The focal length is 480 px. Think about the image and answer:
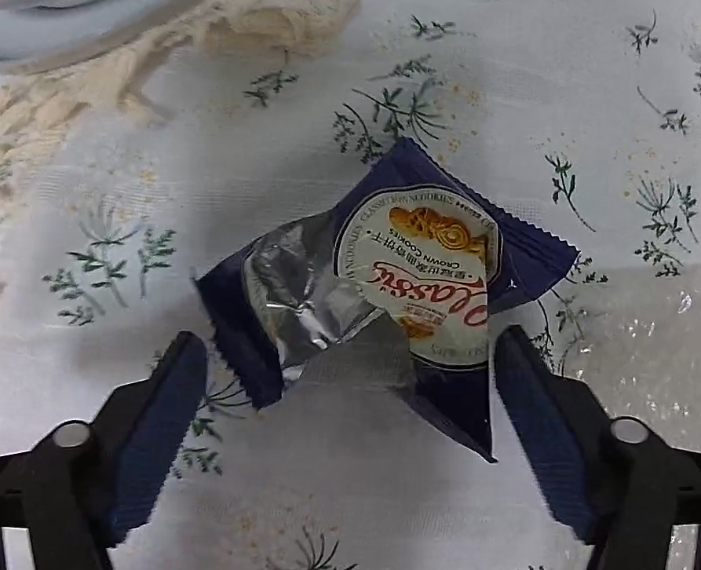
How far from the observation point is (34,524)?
2.13 inches

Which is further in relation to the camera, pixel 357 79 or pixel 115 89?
pixel 357 79

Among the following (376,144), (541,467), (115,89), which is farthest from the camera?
(376,144)

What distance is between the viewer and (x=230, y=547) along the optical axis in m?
0.137

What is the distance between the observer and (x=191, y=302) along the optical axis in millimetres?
143

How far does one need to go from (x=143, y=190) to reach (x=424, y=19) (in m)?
0.122

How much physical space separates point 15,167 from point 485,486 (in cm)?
19.0

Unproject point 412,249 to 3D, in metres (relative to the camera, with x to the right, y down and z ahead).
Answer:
(0.015, -0.009, 0.117)

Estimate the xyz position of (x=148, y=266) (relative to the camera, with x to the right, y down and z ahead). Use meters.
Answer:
(-0.063, -0.004, 0.142)

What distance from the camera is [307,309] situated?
0.119 meters

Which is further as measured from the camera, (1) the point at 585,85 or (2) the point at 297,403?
(1) the point at 585,85

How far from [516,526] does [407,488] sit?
4.3 centimetres

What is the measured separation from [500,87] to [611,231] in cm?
6.8

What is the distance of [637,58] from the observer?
0.567ft

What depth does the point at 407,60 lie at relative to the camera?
16.1 cm

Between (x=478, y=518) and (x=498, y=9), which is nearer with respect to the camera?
(x=478, y=518)

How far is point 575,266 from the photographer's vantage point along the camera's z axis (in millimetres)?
158

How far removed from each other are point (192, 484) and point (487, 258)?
0.363ft

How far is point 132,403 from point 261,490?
0.233 ft

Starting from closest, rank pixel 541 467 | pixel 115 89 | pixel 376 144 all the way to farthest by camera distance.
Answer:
pixel 541 467
pixel 115 89
pixel 376 144

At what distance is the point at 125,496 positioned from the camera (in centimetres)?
7.0

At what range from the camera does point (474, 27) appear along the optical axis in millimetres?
166

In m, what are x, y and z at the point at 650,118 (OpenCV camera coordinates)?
(0.129, -0.067, 0.169)
